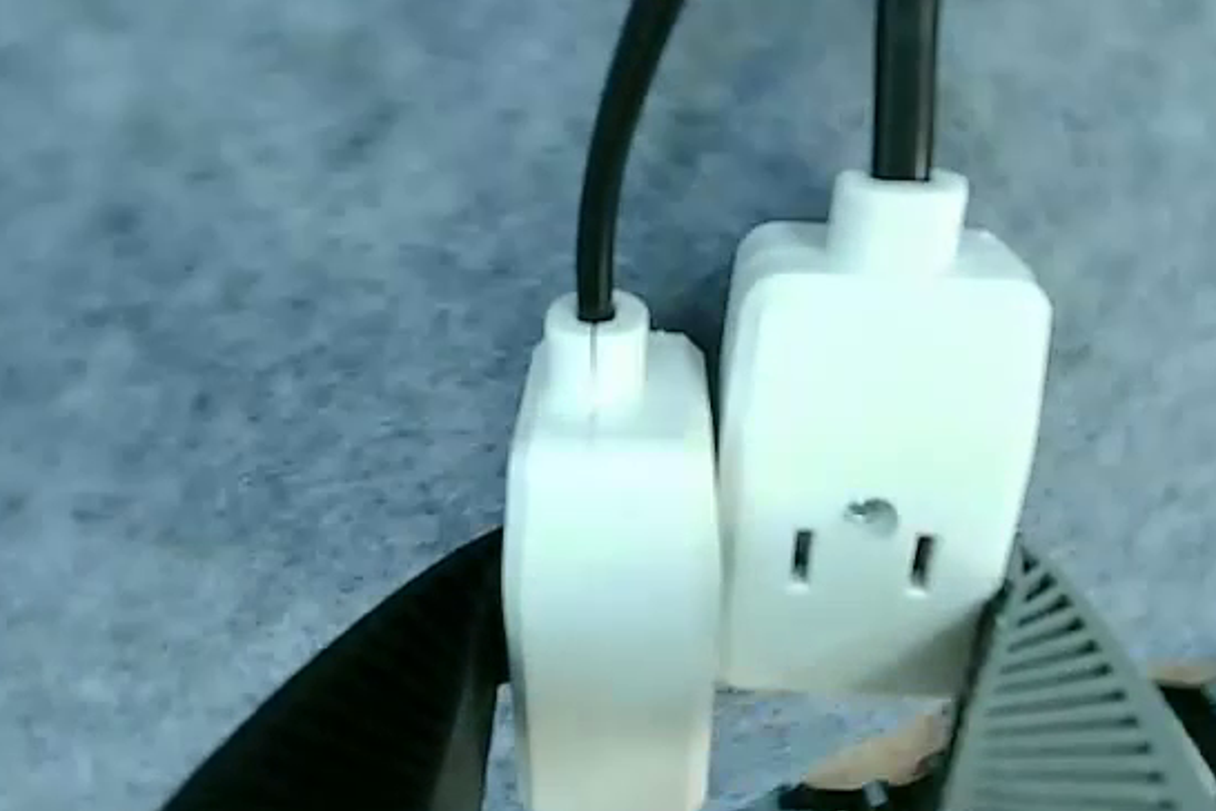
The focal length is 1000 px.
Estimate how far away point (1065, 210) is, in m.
0.115
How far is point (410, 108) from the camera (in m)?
0.092
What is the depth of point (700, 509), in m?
0.097
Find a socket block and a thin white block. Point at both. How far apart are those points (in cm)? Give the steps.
Socket block: pixel (885, 460), depth ≈ 9.8 cm
Thin white block: pixel (606, 553), depth ≈ 9.9 cm
Difference across the image ≈ 2.9 cm
Depth difference = 9.9 - 9.8 = 0.1 cm
Distance = √(difference across the image² + depth difference²) = √(2.9² + 0.1²) = 2.9 cm
